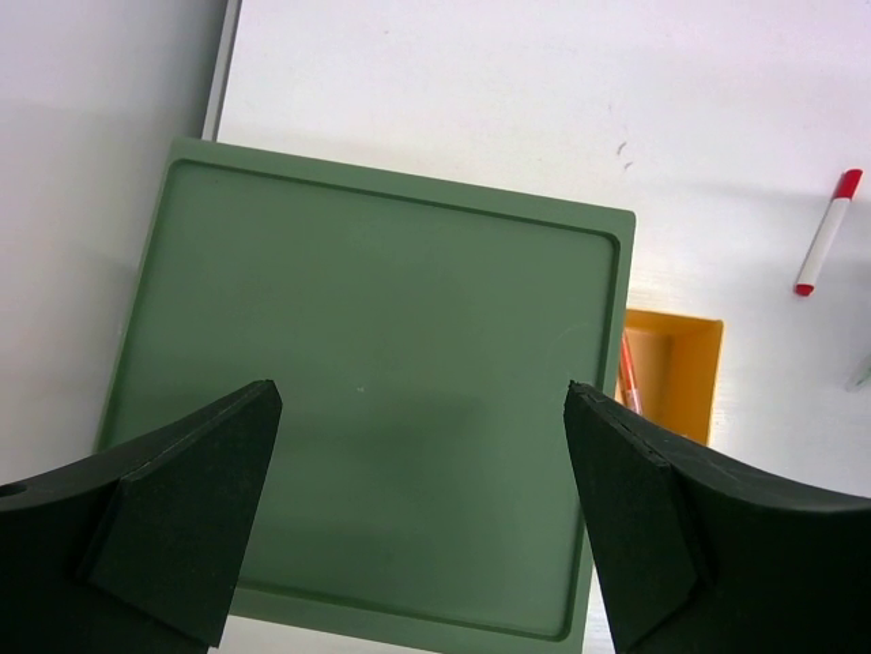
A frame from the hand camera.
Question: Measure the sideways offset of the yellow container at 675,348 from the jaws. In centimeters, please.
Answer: 19.9 cm to the right

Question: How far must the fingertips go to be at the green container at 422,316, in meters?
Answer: Roughly 0.072 m

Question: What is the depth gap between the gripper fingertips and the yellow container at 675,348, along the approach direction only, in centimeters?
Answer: Roughly 18.2 cm

